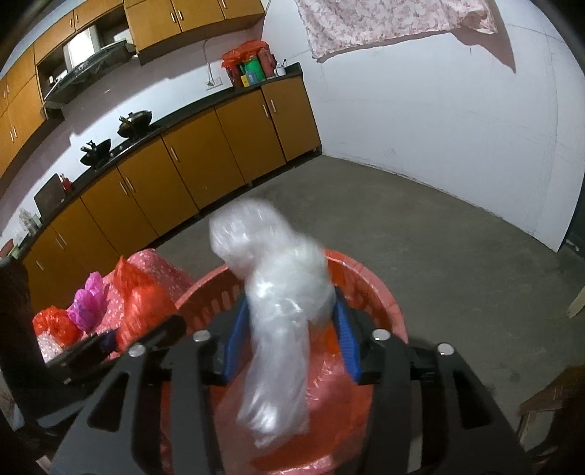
1. how far is it the point at (340, 239) to the point at (287, 46)
A) 9.4 ft B) 5.2 ft C) 16.9 ft
B) 5.2 ft
2. Between the point at (340, 239) and the point at (292, 114), which is further from where the shot was taken?
A) the point at (292, 114) B) the point at (340, 239)
A) the point at (292, 114)
3. I want to know how far the point at (287, 46) is from the camera.
A) 6.5 ft B) 4.3 ft
B) 4.3 ft
4. Could you figure out which of the point at (206, 113) and the point at (319, 170) is farther away?
A) the point at (319, 170) B) the point at (206, 113)
A) the point at (319, 170)
